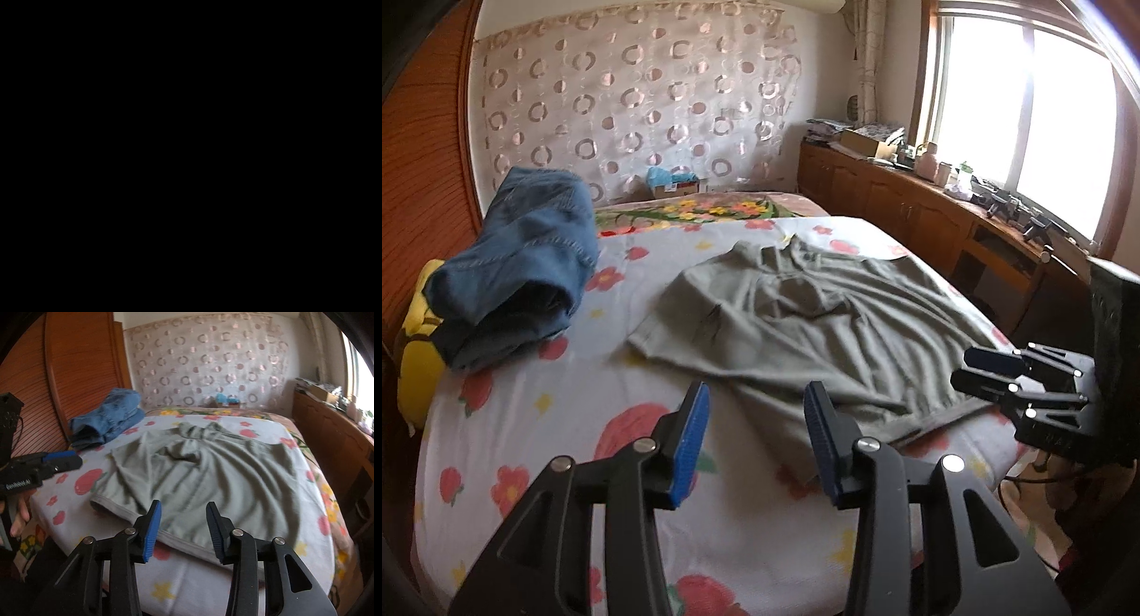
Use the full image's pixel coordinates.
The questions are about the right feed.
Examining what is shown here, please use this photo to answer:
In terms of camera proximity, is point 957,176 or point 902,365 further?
point 957,176

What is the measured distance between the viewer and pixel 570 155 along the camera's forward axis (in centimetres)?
139.2

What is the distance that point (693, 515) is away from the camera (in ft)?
0.458

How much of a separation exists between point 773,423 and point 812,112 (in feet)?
7.864

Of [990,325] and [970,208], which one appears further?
[970,208]

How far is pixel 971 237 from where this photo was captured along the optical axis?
1036 millimetres

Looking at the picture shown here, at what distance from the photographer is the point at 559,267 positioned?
186mm

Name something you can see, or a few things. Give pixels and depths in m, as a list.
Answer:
- small cardboard box (675,190): 1.689 m
- flowered bedsheet (537,427): 0.161 m

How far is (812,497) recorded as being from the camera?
154 mm

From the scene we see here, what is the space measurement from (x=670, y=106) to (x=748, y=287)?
188.1 centimetres

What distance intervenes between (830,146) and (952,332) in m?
1.939

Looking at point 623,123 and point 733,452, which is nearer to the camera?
point 733,452

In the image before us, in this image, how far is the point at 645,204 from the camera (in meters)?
1.247

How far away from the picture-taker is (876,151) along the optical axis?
1.476m

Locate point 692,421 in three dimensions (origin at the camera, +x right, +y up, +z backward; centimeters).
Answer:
(-2.2, -3.5, -9.0)

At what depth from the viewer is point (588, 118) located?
1294mm

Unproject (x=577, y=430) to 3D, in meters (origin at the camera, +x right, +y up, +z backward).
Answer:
(-0.131, -0.084, -0.168)

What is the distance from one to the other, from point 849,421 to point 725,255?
0.301m
